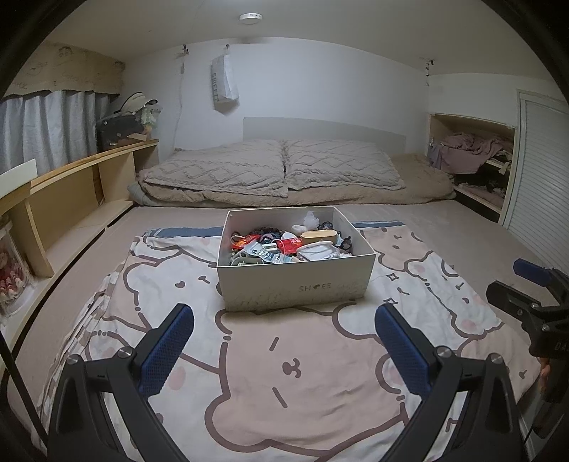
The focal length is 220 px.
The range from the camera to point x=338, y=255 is 16.8 in.
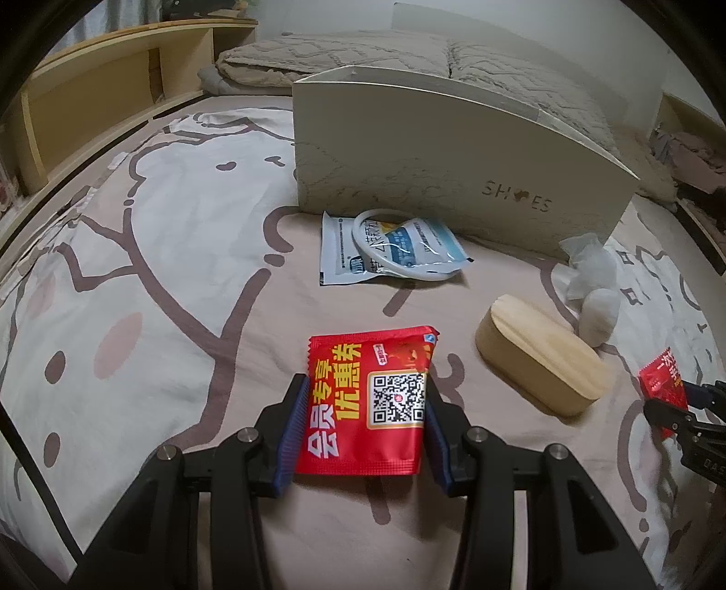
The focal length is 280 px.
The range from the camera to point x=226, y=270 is 6.6 in.
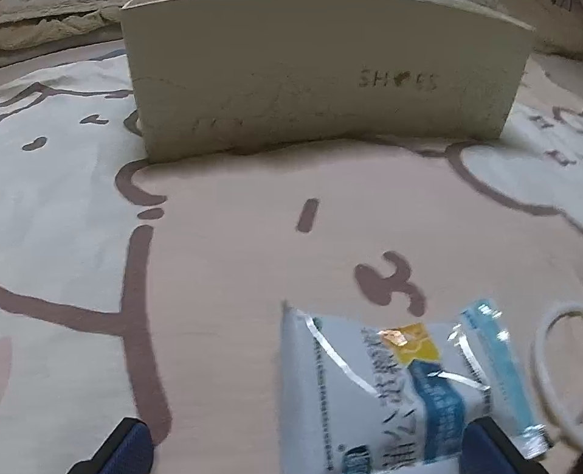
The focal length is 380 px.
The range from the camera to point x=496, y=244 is 7.2 in.
